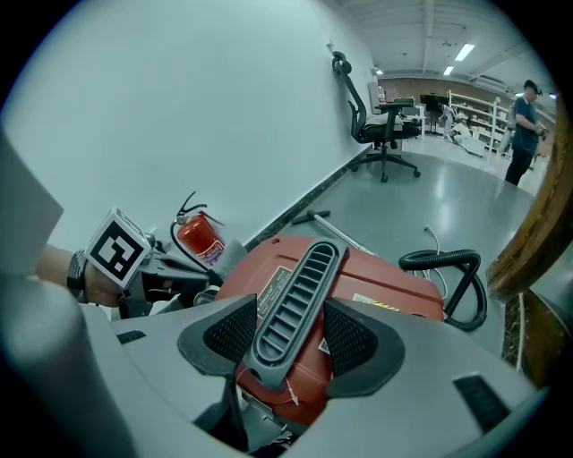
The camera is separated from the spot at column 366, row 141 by 39.1 in.
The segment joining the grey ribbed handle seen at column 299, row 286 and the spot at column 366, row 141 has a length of 55.8 in.
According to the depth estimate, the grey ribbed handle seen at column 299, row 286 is 4.0 in from the camera.
